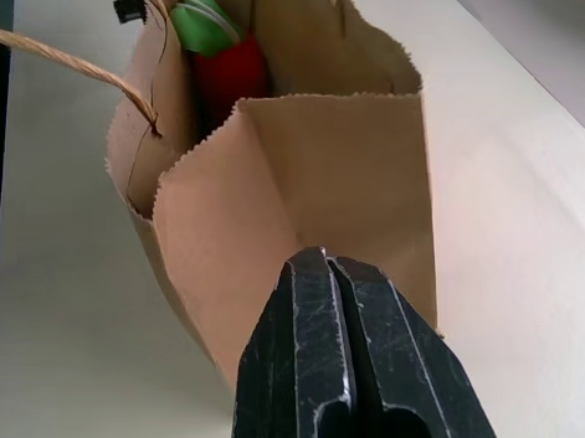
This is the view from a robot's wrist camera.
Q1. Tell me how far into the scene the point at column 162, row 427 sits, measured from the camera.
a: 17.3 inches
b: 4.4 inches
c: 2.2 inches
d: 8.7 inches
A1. d

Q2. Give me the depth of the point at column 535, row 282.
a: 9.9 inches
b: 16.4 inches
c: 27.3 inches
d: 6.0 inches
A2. a

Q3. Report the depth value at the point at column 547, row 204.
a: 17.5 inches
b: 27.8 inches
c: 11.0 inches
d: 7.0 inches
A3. c

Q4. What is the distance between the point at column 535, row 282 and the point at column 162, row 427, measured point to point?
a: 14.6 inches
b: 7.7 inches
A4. b

